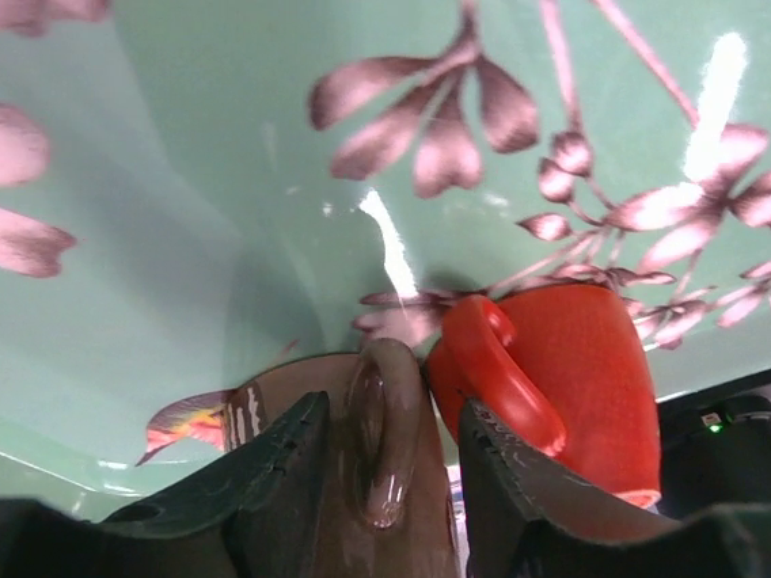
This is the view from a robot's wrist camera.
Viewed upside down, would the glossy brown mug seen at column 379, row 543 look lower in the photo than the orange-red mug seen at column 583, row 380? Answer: No
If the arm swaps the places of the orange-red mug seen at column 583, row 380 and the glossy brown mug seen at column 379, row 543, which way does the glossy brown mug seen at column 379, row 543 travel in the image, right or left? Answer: Right
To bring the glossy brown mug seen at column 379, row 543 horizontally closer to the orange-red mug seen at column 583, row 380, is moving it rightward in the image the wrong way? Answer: No
